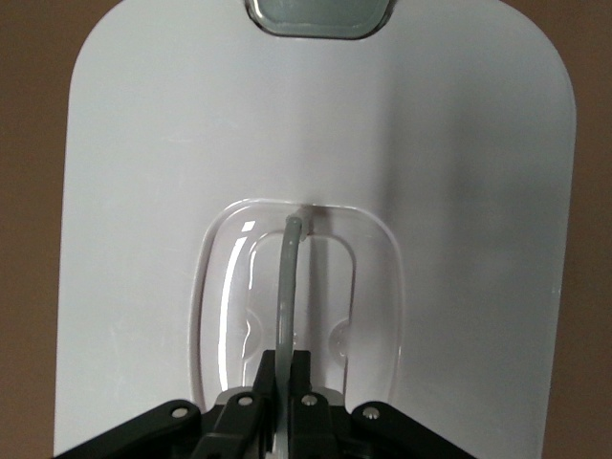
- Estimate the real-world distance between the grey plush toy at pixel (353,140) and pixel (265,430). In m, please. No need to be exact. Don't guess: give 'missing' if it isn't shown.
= missing
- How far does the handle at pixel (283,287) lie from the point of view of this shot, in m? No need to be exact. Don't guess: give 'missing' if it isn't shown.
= 0.18
